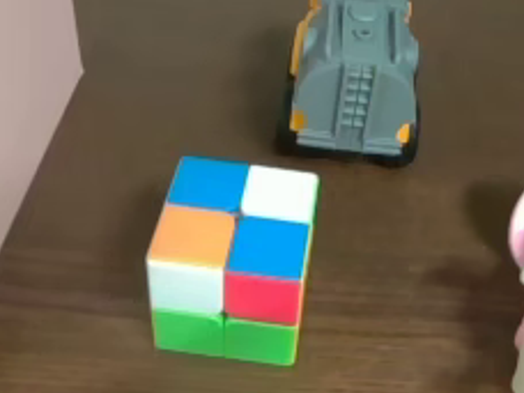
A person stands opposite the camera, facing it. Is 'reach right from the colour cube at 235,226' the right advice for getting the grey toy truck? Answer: no
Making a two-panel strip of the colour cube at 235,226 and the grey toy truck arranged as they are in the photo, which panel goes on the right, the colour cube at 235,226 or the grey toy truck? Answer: the grey toy truck
